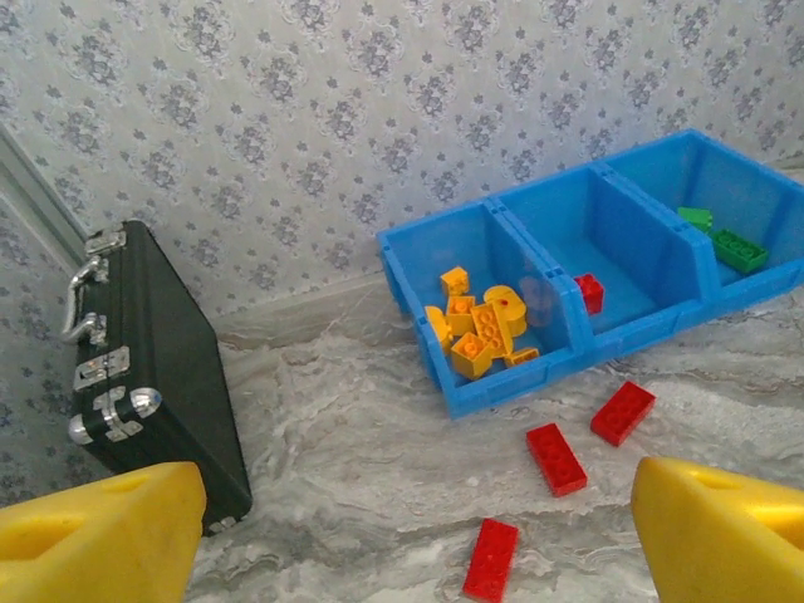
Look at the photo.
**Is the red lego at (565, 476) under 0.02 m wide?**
no

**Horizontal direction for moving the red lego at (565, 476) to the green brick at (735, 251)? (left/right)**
right

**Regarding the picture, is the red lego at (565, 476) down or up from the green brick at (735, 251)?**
down

